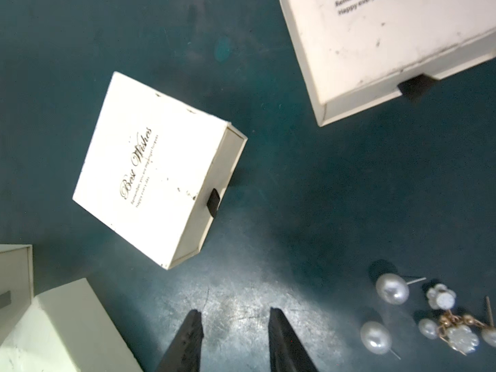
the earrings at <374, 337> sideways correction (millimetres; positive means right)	+75
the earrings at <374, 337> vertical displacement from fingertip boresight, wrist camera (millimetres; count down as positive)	+24
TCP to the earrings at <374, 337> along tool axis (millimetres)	12
